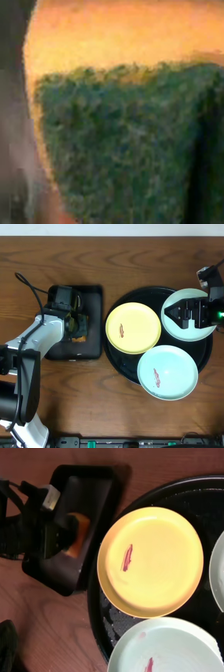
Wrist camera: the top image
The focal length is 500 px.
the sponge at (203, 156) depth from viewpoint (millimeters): 72
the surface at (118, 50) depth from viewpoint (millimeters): 61
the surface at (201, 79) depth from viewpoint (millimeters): 62
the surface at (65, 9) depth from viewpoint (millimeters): 65
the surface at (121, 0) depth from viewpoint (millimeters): 65
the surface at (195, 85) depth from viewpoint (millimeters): 63
